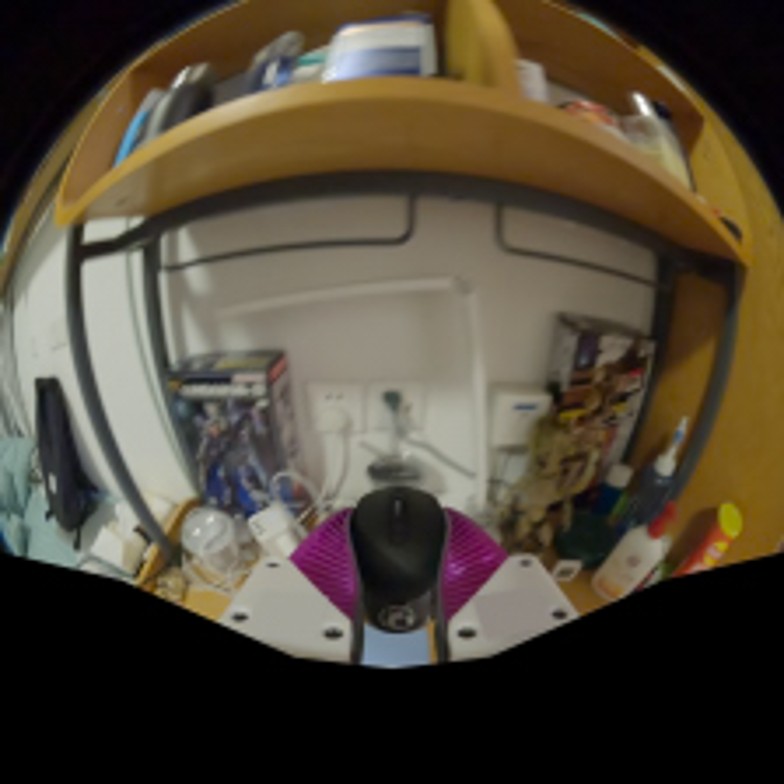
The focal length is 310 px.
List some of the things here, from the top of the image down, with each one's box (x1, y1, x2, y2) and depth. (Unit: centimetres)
model kit box: [550, 315, 654, 480], 38.3 cm
model kit box: [168, 350, 308, 518], 39.8 cm
white wall socket: [308, 382, 364, 434], 47.3 cm
white wall socket: [368, 382, 424, 430], 49.0 cm
blue bottle: [592, 462, 634, 518], 41.5 cm
white power adapter: [248, 500, 304, 556], 43.0 cm
clear plastic cup: [182, 508, 242, 578], 36.7 cm

